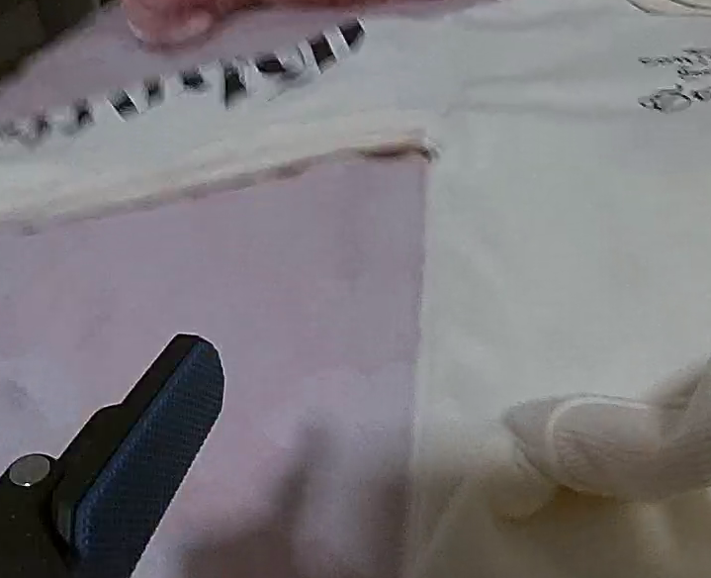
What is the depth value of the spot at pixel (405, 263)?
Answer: 10 in
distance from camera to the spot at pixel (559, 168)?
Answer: 11 in
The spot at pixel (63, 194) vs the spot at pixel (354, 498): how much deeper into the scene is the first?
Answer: 6 in
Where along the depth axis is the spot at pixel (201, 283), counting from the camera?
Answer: 11 in
